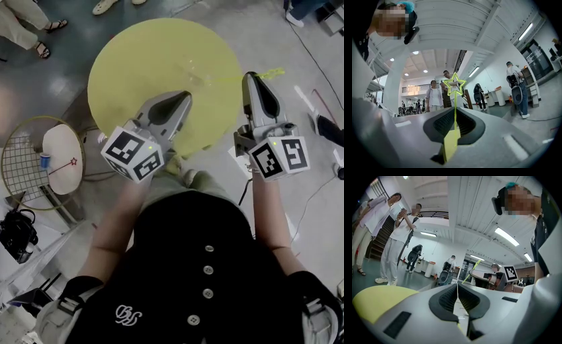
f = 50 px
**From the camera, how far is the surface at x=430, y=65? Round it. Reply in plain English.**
Approximately 22 feet.

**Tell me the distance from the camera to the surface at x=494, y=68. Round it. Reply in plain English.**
It's 7 feet away.

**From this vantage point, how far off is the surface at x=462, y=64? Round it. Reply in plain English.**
That's 9 feet.

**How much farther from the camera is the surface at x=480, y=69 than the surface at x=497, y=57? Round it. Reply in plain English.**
It's 4 feet farther away.

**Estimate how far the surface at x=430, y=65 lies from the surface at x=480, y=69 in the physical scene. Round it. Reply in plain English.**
It's about 22 feet.

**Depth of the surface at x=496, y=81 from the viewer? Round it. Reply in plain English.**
Around 7 feet.

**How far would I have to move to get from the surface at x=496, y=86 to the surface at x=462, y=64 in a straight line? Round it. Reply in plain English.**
Close to 7 feet.

